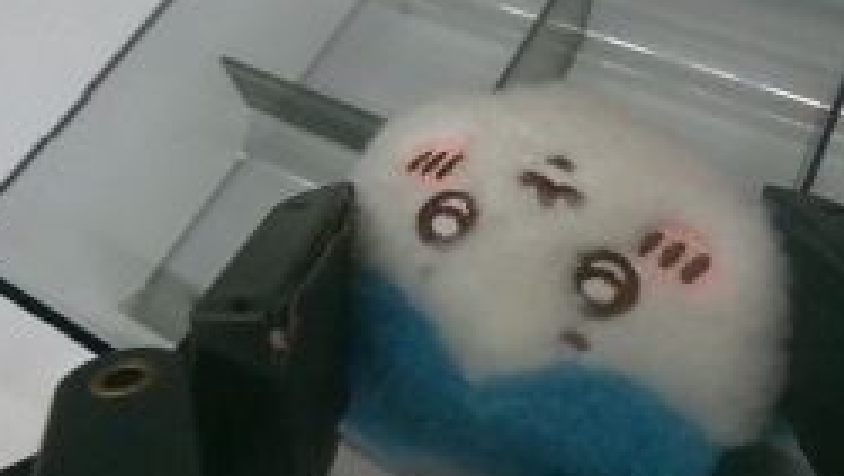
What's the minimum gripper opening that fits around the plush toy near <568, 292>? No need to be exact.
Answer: 0.05 m
